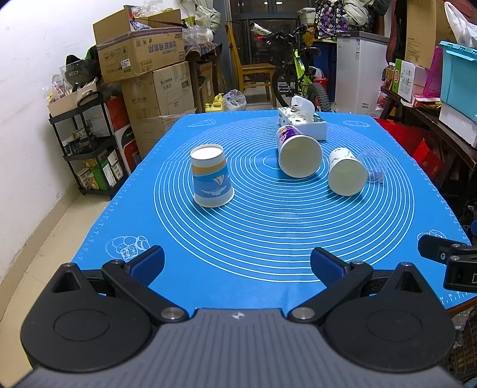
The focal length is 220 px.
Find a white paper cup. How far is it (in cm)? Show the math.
Pixel: (211, 178)
Edges: (209, 144), (215, 207)
Size in the image = √((215 − 209)² + (207 − 144)²) = 63 px
Physical size ≈ 10.1 cm
Distance = focal length × physical size ÷ size in the image = 220 × 10.1 ÷ 63 = 35.3 cm
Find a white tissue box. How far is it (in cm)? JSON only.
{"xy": [315, 128], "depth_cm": 49.4}
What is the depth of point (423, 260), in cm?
22.6
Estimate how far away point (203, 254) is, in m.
0.29
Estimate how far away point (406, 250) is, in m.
0.25
